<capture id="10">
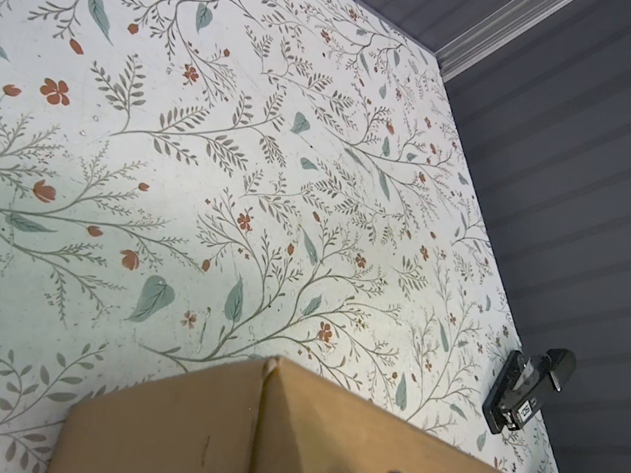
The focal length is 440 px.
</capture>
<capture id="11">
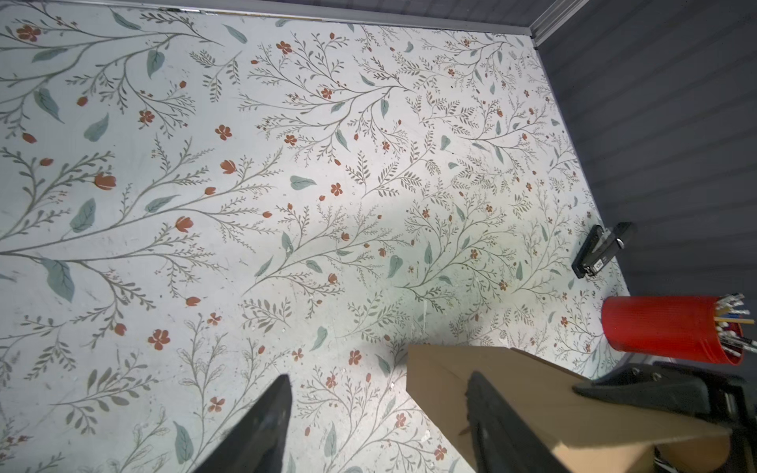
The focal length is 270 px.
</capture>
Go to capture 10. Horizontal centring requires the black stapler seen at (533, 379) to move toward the left.
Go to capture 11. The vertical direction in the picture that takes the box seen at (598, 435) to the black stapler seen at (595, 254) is up.
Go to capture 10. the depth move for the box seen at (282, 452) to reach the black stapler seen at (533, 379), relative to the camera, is farther
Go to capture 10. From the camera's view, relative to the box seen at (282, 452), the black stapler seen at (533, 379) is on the right.
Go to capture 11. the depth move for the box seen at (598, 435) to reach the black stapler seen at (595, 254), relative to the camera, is farther
